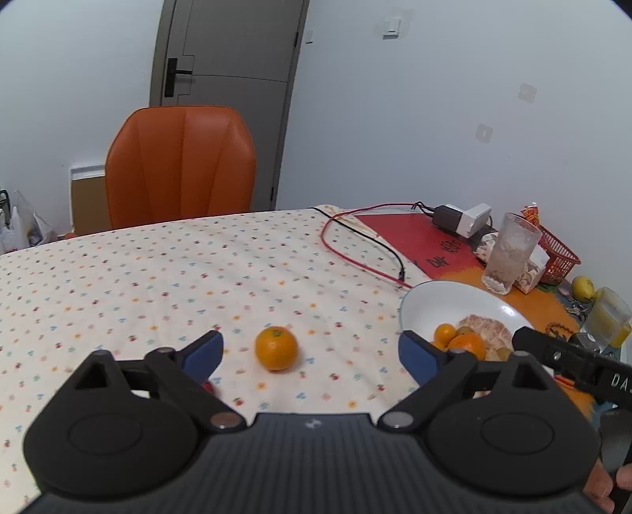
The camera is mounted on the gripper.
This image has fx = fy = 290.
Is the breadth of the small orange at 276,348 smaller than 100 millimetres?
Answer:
Yes.
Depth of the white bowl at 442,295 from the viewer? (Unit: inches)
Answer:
13.8 inches.
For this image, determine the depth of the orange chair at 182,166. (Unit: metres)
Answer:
0.856 metres.
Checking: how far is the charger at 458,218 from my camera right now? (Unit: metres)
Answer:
0.583 metres.
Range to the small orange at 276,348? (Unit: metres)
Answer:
0.242 metres.
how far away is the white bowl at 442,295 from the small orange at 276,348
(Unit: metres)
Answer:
0.226 metres.
